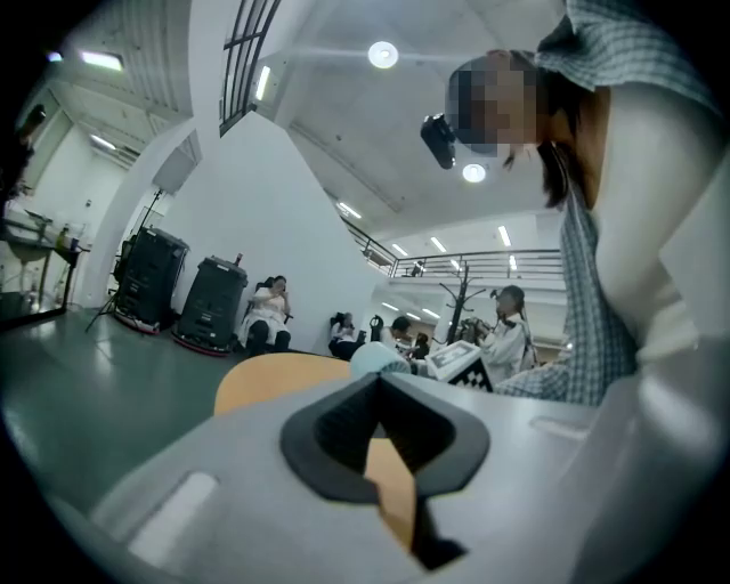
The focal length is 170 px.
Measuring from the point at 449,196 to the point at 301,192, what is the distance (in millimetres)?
4441

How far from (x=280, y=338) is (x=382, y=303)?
5.769m

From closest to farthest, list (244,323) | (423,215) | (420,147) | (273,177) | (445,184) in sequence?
(244,323) < (273,177) < (420,147) < (445,184) < (423,215)

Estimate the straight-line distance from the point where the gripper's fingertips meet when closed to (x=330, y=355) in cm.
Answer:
304.6

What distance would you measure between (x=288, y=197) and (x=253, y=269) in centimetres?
123.7

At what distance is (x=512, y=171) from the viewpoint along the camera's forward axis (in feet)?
9.966

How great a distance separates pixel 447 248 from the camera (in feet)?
22.098

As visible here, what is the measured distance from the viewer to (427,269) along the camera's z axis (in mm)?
5714

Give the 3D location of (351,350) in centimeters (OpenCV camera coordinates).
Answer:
(-25.8, 86.3, 231.8)

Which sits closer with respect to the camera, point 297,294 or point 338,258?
point 297,294

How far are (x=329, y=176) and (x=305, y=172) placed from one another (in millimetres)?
3702

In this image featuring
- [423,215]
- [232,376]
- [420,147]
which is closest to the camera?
[232,376]

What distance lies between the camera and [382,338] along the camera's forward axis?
6.074 ft

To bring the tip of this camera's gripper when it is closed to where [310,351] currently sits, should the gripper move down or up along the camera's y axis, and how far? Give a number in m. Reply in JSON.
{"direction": "down", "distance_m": 0.976}

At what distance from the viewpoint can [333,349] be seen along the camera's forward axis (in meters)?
2.404

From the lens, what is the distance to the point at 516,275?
3.286 m

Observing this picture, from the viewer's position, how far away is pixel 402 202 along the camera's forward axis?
5.764m

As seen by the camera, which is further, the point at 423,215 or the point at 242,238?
the point at 423,215

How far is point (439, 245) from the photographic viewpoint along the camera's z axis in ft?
22.140

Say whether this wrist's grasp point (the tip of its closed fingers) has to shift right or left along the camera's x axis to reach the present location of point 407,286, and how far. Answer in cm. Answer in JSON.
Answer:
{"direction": "right", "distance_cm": 109.9}

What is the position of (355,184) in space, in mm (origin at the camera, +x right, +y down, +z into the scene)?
(-534, -3744, 5545)

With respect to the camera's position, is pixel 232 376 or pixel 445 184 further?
pixel 445 184

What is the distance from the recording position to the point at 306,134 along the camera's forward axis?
157.29 inches

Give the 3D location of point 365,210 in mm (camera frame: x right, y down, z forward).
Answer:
(-195, -3251, 6698)

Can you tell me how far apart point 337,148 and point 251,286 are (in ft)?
16.248

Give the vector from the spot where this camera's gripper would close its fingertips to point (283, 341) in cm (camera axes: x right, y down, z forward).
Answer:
(-101.0, 55.2, 170.6)

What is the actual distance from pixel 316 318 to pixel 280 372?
7.509 ft
